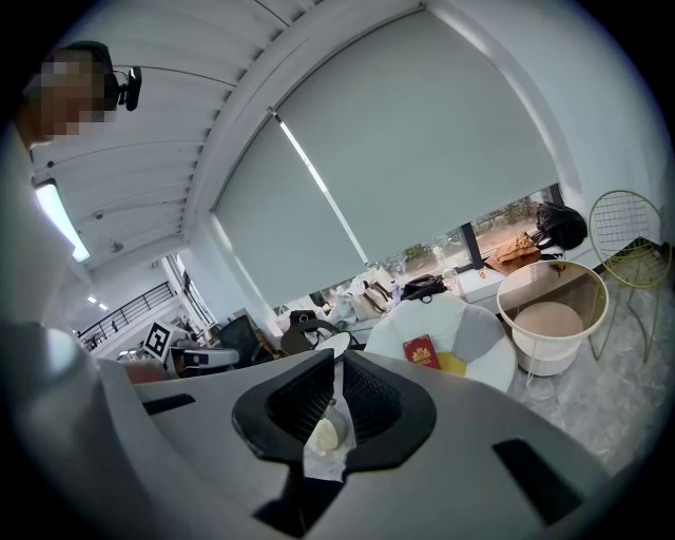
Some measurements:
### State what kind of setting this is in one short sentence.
It is an indoor room with white walls and large windows covered by grey blinds.

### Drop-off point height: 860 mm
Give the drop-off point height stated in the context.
860 mm

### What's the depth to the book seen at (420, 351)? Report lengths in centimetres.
82.2

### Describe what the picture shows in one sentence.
A fisheye view past black gripper jaws shows a bright room with large grey window blinds, round tables with a red booklet on one, a wire chair, bags by the window, and a person with a blurred face at the upper left.

